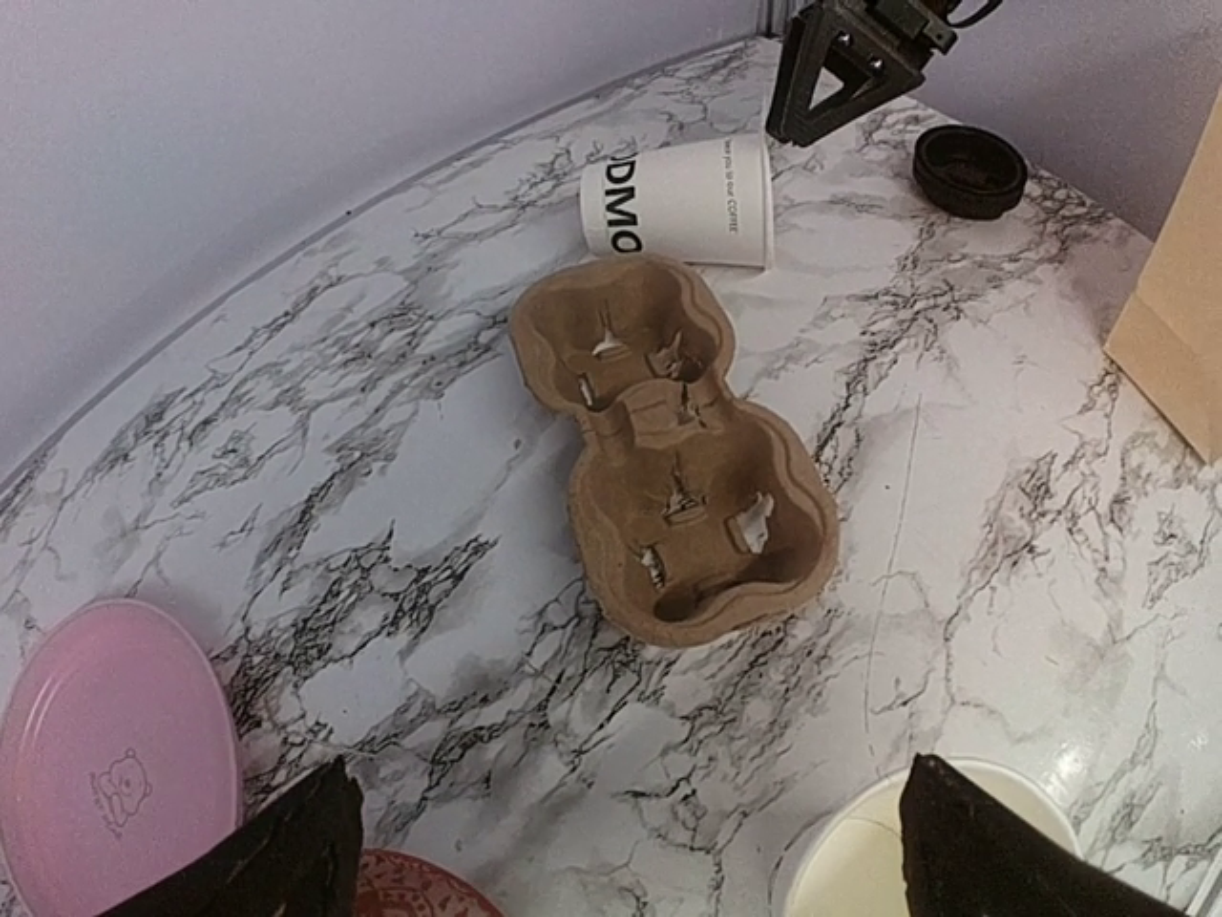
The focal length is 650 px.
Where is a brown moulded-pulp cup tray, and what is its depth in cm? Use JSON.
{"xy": [701, 507], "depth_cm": 30.3}
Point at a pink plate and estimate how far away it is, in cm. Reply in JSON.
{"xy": [121, 784], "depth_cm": 24.2}
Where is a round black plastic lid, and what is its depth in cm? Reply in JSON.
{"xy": [965, 167], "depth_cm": 41.7}
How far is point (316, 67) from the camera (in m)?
0.386
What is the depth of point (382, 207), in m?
0.468
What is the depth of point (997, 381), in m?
0.334
